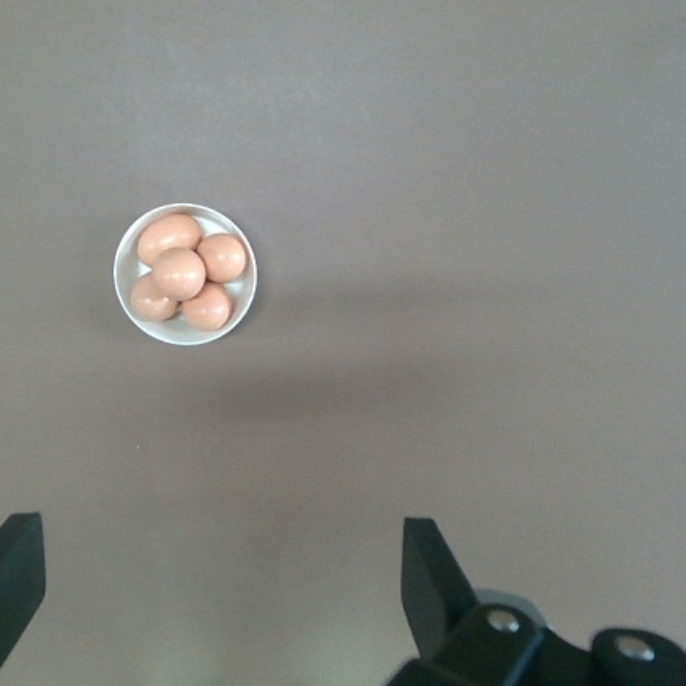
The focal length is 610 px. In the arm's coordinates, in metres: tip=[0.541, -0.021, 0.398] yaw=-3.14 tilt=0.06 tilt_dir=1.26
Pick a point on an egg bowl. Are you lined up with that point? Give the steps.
Egg bowl: pixel (128, 268)
Where the gripper would land: (262, 300)
Error right in the picture ≈ -0.114 m
Error up in the picture ≈ 0.033 m
Picture right, in the arm's axes = (cos(yaw), sin(yaw)) = (cos(-3.14), sin(-3.14)) = (-1.000, -0.002)
Picture up, in the arm's axes = (-sin(yaw), cos(yaw)) = (0.002, -1.000)
Move = error right * picture right + error up * picture up = -0.114 * (-1.000, -0.002) + 0.033 * (0.002, -1.000) = (0.114, -0.033) m
Target = tip + move = (0.541, -0.021) + (0.114, -0.033) = (0.655, -0.054) m
Length of the move = sqrt(0.114^2 + (-0.033)^2) = 0.119 m
Lined up (within 0.02 m)? 0.119 >= 0.02, so no
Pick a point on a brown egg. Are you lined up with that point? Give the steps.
Brown egg: pixel (177, 229)
Where the gripper would land: (262, 300)
Error right in the picture ≈ -0.070 m
Error up in the picture ≈ 0.066 m
Picture right, in the arm's axes = (cos(yaw), sin(yaw)) = (cos(-3.14), sin(-3.14)) = (-1.000, -0.002)
Picture up, in the arm's axes = (-sin(yaw), cos(yaw)) = (0.002, -1.000)
Move = error right * picture right + error up * picture up = -0.070 * (-1.000, -0.002) + 0.066 * (0.002, -1.000) = (0.070, -0.066) m
Target = tip + move = (0.541, -0.021) + (0.070, -0.066) = (0.611, -0.087) m
Length of the move = sqrt(0.070^2 + (-0.066)^2) = 0.096 m
Lined up (within 0.02 m)? 0.096 >= 0.02, so no
